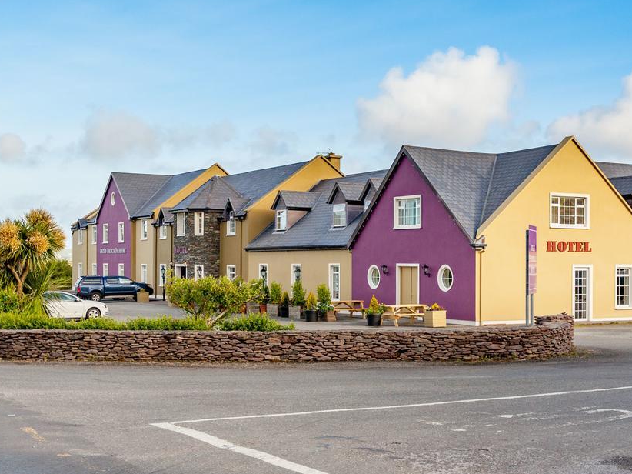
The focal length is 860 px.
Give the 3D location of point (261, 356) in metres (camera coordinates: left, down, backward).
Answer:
(1.42, 3.09, -22.33)

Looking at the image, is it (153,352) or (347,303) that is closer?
(153,352)

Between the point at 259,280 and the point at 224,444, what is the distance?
19.4 m

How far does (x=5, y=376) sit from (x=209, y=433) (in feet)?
29.7

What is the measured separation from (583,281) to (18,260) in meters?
23.4

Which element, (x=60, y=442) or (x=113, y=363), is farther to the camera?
(x=113, y=363)

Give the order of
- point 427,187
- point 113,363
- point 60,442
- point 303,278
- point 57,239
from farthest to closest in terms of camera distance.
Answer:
point 303,278 > point 427,187 > point 57,239 > point 113,363 > point 60,442

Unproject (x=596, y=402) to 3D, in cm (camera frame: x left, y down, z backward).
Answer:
(-486, 287, -1481)

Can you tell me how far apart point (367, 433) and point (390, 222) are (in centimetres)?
2737

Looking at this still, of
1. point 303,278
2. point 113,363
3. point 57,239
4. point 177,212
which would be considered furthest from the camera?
point 177,212

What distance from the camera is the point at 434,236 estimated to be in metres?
36.3

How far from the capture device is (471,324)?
34.0 meters

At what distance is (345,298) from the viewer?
4282cm

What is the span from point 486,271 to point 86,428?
24.0 meters

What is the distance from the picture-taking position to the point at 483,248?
111 feet

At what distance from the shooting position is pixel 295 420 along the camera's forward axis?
1310 cm

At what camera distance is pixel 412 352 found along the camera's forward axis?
74.5 feet

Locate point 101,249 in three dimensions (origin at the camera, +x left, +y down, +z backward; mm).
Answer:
(18065, 1065, -72920)

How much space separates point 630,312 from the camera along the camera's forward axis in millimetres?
38530

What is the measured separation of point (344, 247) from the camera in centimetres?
4230

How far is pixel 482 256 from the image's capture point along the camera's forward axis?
34.1 metres

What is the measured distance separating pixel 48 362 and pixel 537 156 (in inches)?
905
